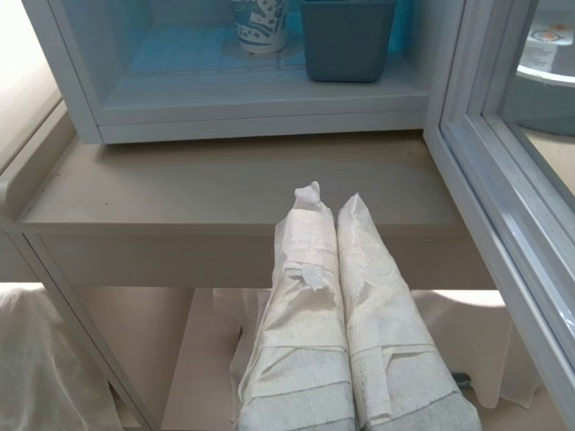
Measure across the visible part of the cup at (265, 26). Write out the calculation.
Real span ≈ 5.3 cm
Opposite edges: (236, 26), (286, 26)
Span in pixels = 286 - 236 = 50 px
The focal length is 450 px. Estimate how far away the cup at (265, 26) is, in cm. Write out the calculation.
Depth = focal length * real span / span in pixels = 450 * 5.3 / 50 = 47.7 cm
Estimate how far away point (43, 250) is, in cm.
44.1
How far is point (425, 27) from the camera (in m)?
0.41
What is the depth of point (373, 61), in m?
0.42
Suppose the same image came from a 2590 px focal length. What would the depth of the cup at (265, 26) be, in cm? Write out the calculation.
Depth = focal length * real span / span in pixels = 2590 * 5.3 / 50 = 274.5 cm
